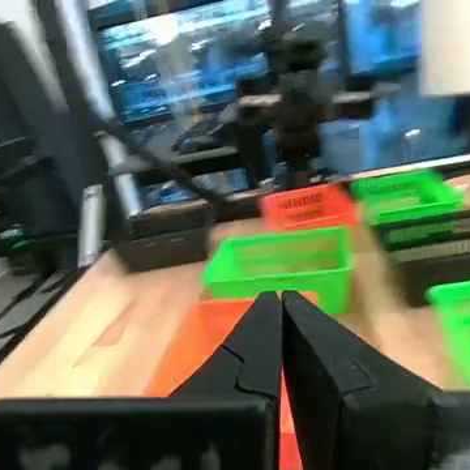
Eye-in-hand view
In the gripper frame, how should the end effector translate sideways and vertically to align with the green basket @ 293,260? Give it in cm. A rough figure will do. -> 5cm right and 15cm down
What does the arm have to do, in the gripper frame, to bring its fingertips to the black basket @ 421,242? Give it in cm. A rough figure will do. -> 19cm right, 12cm down and 35cm forward
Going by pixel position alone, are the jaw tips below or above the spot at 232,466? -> above
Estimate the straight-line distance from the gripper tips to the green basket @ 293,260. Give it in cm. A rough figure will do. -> approx. 40cm
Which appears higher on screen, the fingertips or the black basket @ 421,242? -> the black basket @ 421,242
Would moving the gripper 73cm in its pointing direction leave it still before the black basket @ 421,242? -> no
